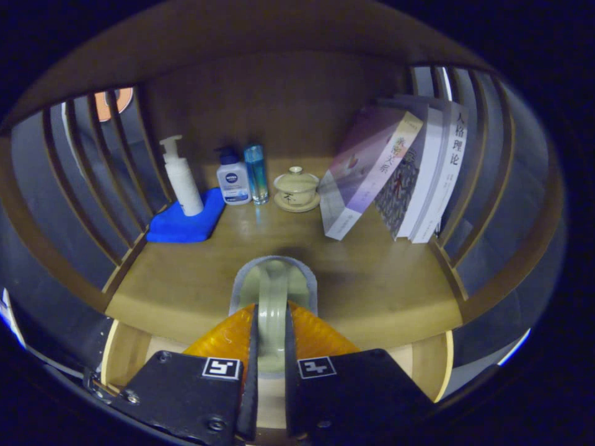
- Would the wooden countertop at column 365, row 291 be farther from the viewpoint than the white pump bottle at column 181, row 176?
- No
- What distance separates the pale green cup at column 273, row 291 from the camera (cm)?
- I'd estimate 14 cm.
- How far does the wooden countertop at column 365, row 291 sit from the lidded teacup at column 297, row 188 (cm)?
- About 22 cm apart.
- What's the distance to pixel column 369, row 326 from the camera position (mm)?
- That's 193 mm.
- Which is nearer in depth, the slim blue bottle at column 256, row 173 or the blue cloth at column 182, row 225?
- Should be the blue cloth.
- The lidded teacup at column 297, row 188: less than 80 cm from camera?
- Yes
